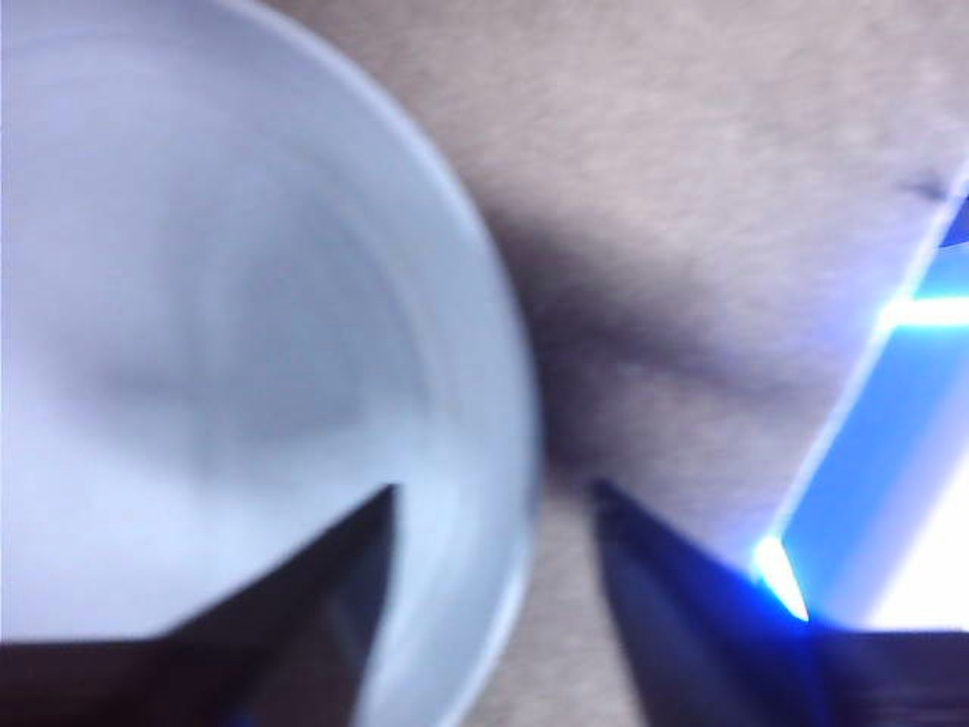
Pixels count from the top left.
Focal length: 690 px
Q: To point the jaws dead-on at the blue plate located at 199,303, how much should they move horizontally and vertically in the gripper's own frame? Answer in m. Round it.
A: left 0.07; up 0.03
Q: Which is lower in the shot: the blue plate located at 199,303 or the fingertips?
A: the fingertips
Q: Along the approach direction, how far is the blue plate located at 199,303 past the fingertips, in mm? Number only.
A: 55
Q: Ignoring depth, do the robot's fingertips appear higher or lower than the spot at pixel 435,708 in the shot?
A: higher
